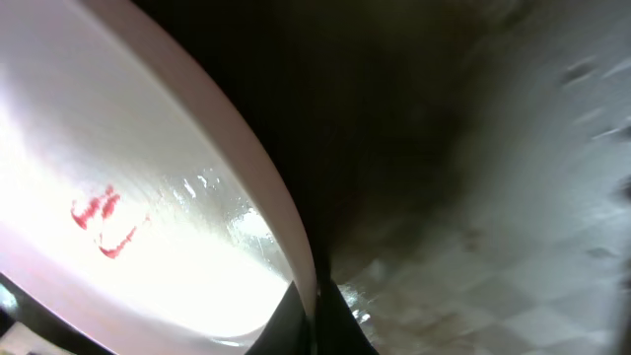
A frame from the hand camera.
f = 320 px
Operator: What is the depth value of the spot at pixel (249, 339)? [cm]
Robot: 14.0
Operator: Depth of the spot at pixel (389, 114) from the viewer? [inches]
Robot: 2.7
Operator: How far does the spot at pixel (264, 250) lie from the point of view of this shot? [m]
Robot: 0.097
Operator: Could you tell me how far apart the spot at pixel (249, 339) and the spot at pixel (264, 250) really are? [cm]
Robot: 6.6
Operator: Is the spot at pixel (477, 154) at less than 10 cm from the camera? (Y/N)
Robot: Y
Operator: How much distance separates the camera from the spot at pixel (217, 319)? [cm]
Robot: 13.9
